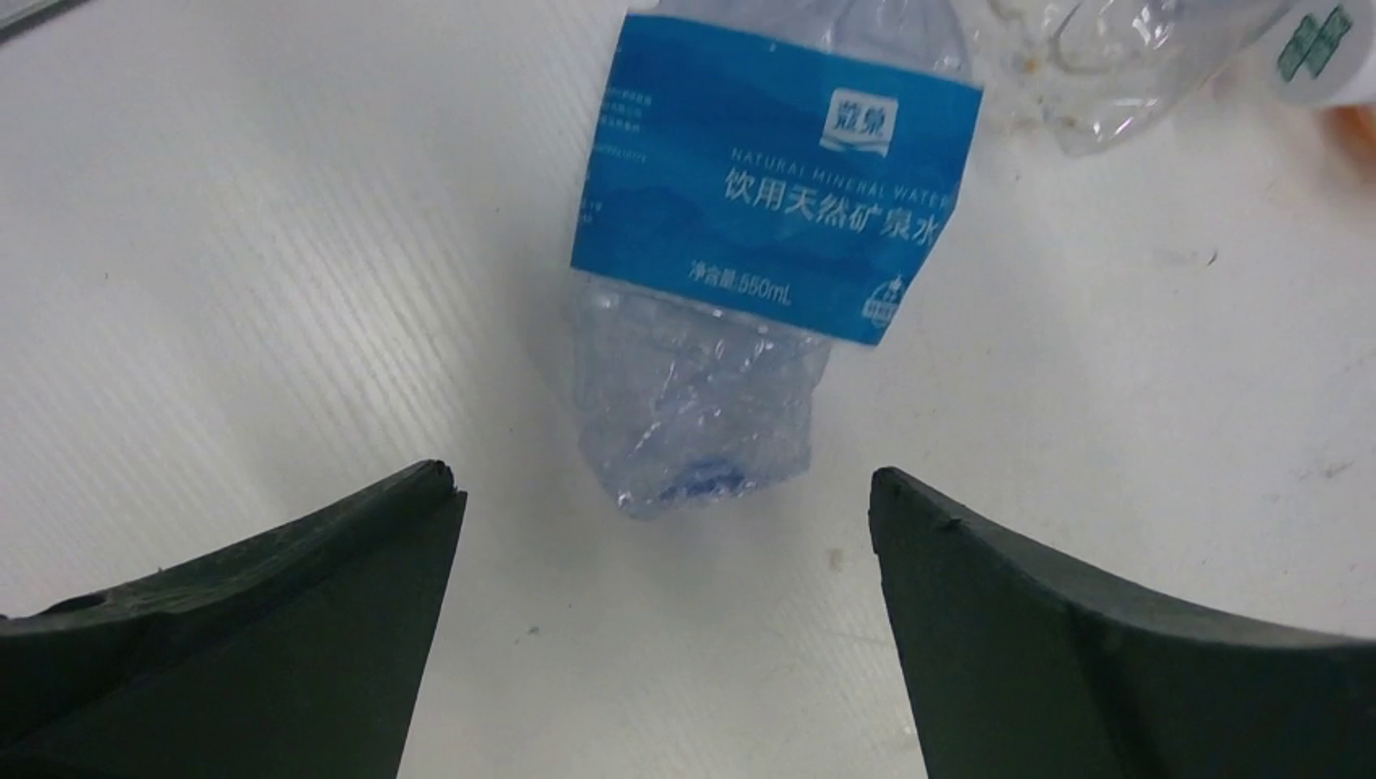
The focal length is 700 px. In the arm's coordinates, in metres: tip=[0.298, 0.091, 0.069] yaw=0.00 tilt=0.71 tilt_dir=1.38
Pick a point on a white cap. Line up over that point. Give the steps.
White cap: pixel (1316, 47)
Where the gripper would land: (646, 441)
Gap right in the image ≈ 0.163 m
Gap up in the image ≈ 0.097 m
Image right, in the arm's axes = (cos(yaw), sin(yaw)) = (cos(0.00), sin(0.00)) = (1.000, 0.000)
Image up, in the arm's axes = (-sin(yaw), cos(yaw)) = (0.000, 1.000)
Move = gap right × image right + gap up × image up = 0.163 × (1.000, 0.000) + 0.097 × (0.000, 1.000) = (0.163, 0.097) m
Goal = tip + move = (0.298, 0.091) + (0.163, 0.097) = (0.461, 0.188) m
Distance to move = √(0.163² + 0.097²) = 0.190 m
Lined up to begin with (within 0.02 m)? 0.190 ≥ 0.02, so no
